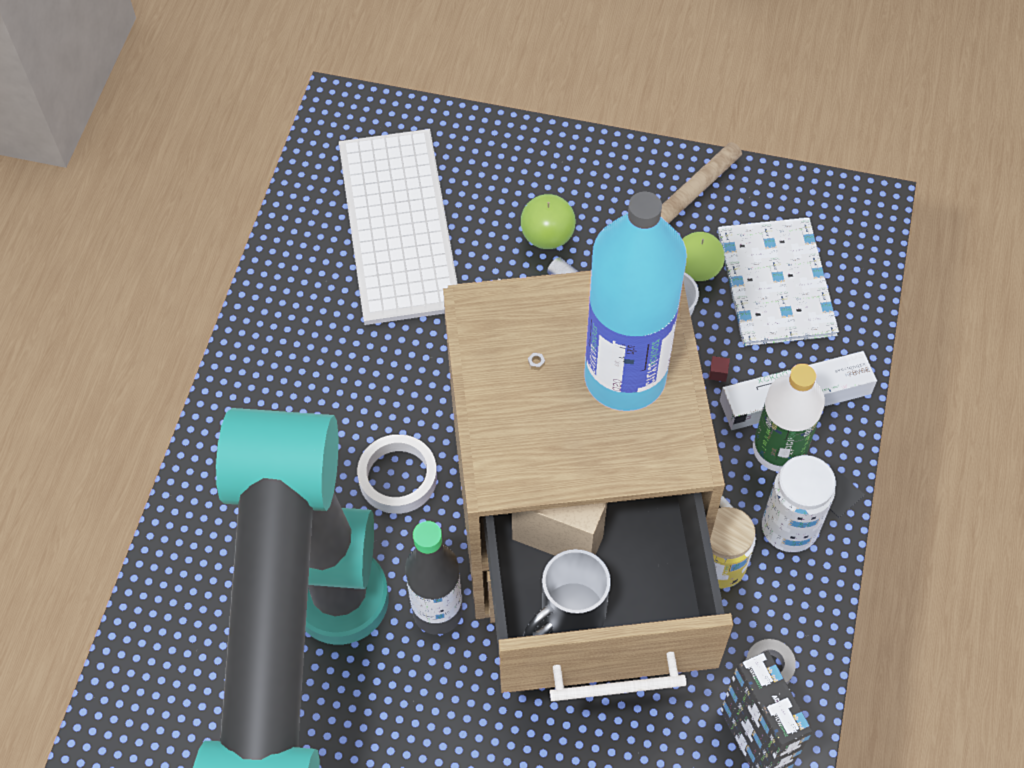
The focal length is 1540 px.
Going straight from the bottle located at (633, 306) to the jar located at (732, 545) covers 0.44m.
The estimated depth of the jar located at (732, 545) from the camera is 1.78m.
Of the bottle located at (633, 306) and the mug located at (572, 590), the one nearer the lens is the bottle.
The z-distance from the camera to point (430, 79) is 3.35m.
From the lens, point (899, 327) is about 3.04m away.
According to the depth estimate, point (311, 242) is 2.11m from the camera.
